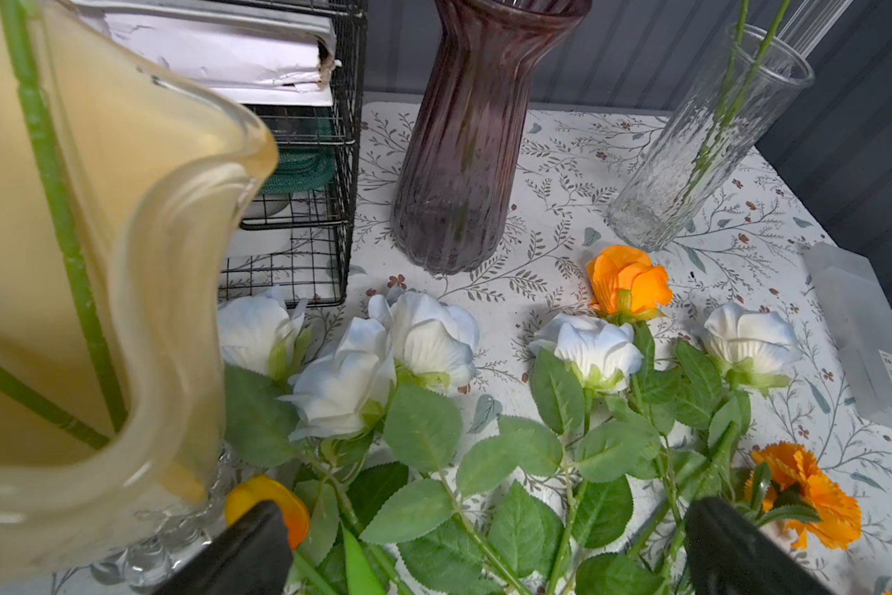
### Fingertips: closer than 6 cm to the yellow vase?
no

